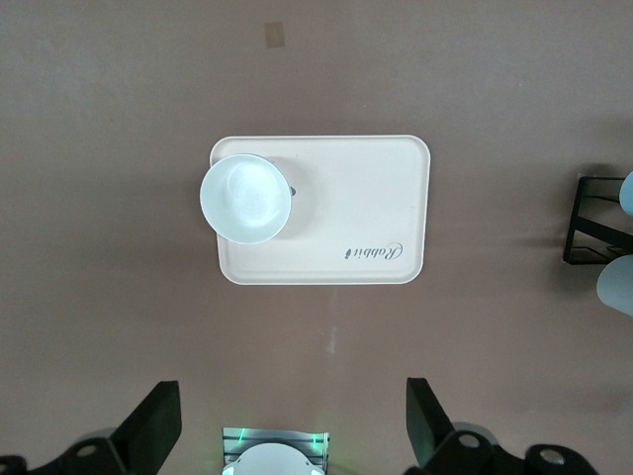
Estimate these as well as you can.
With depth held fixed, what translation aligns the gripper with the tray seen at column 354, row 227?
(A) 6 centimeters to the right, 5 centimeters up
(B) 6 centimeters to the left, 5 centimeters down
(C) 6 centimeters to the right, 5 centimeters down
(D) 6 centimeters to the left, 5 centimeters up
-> A
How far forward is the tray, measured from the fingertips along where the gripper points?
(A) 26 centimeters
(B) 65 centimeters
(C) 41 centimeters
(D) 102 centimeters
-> C
